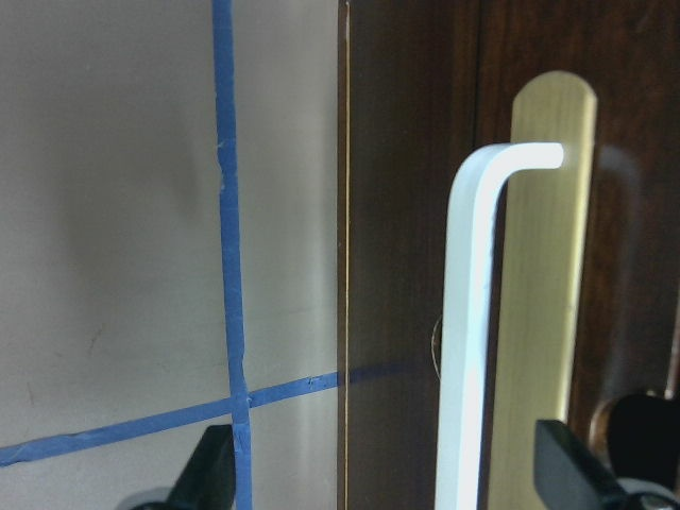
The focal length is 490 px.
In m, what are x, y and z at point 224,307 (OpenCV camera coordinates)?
(-0.065, 0.028, 0.273)

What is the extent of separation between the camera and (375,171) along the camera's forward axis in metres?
0.248

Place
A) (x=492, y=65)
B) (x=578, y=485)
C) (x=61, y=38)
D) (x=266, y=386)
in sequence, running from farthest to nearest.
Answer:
(x=266, y=386), (x=61, y=38), (x=492, y=65), (x=578, y=485)

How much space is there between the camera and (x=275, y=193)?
0.903 feet

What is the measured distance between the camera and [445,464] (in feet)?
0.507

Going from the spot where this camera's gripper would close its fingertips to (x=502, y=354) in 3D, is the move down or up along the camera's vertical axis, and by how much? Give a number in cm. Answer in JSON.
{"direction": "up", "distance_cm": 2.4}

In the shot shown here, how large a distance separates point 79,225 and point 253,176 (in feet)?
0.290

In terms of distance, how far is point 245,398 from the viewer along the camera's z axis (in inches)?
11.37

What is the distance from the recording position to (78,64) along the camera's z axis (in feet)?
0.728

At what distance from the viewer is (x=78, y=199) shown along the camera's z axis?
231 mm

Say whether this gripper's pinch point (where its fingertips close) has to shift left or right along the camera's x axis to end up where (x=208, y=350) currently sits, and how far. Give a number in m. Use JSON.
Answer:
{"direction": "left", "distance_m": 0.087}

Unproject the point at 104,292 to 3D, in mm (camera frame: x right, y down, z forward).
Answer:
(-118, 18, 244)

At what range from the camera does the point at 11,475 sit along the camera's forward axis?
238mm

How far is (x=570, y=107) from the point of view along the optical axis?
0.456ft

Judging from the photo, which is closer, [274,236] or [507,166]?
[507,166]

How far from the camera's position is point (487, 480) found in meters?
0.178

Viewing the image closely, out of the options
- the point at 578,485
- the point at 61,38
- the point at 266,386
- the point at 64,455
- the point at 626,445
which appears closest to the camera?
the point at 578,485

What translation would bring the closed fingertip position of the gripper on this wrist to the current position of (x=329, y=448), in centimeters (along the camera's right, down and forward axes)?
(-2.1, 6.8, 16.3)

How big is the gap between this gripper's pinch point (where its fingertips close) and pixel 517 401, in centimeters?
4.7

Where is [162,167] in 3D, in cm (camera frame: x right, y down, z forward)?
(-9.0, -4.5, 24.6)

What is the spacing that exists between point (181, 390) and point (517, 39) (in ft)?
0.762

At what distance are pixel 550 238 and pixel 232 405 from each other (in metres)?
0.208

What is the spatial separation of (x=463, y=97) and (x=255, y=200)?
13.1 cm

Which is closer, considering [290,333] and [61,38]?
[61,38]

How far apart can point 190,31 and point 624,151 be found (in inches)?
7.99

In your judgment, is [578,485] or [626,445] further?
[626,445]

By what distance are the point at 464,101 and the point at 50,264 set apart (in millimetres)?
198
